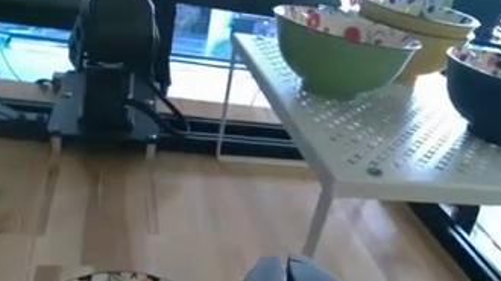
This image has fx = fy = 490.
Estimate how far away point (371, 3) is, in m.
0.480
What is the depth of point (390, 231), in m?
0.543
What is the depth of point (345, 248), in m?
0.500
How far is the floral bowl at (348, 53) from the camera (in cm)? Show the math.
True size ≈ 9.8 cm
Edge pixels: (278, 38), (400, 71)
Apparent size = sqrt((400 - 278)^2 + (71 - 38)^2) = 126 px
Distance from the camera = focal length * true size / apparent size = 490 * 9.8 / 126 = 38.1 cm
